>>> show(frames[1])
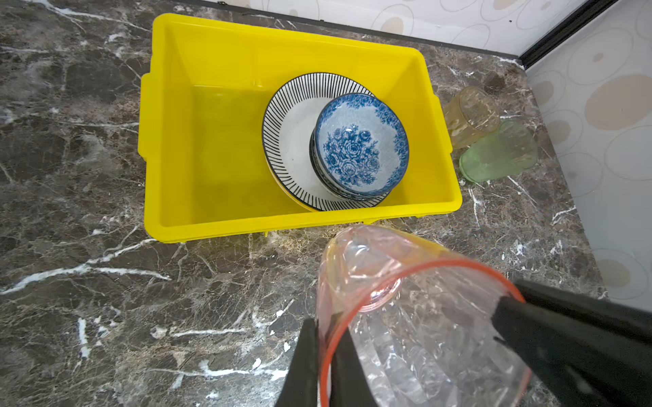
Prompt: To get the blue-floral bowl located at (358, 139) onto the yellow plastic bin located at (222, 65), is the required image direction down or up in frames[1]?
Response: Up

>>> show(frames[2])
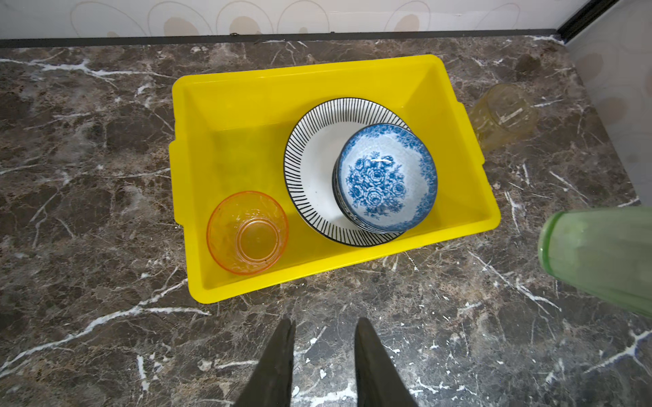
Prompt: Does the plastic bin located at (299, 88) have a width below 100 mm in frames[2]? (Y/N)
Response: N

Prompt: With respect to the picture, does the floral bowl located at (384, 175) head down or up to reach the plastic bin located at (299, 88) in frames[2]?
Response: Up

